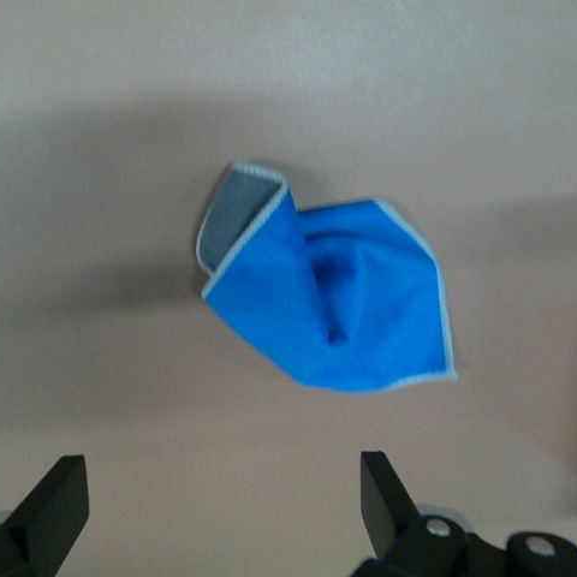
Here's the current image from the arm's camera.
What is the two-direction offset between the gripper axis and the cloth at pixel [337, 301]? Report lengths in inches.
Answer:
right: 2.7 in, up: 1.3 in
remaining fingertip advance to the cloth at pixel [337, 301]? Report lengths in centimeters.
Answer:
roughly 15.9 cm
